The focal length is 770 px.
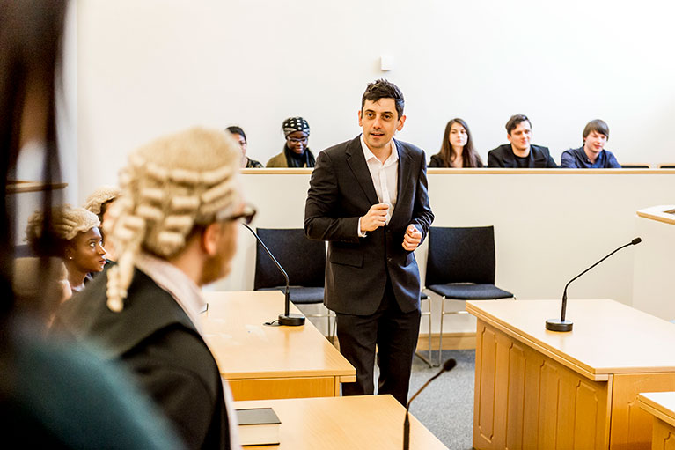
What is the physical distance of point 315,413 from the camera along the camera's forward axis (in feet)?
7.20

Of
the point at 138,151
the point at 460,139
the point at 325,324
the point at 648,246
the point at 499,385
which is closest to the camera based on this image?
the point at 138,151

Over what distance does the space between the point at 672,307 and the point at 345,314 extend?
2216 millimetres

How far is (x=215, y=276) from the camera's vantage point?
956 millimetres

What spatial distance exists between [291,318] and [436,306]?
2713 mm

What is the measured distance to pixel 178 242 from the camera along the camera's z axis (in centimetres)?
87

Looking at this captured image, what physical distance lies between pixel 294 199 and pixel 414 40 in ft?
10.7

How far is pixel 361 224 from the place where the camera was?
10.5 ft

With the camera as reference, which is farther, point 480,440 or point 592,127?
point 592,127

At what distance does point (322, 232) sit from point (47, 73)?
302cm

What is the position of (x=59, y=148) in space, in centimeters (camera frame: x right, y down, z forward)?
(-11, -3, 31)

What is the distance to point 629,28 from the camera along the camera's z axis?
8656mm

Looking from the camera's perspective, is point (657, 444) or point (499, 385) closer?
point (657, 444)

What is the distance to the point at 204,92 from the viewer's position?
25.2 feet

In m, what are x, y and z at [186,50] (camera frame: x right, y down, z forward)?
(-1.49, -1.71, 7.57)

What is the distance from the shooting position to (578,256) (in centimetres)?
593

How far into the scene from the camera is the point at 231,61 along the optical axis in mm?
7711

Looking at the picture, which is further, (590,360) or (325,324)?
(325,324)

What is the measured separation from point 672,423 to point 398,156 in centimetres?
166

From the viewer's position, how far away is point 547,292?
5.95 meters

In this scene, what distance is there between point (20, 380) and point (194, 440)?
1.53ft

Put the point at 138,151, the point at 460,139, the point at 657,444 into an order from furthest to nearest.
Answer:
the point at 460,139
the point at 657,444
the point at 138,151

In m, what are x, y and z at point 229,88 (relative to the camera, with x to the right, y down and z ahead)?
(-1.09, -1.37, 7.73)
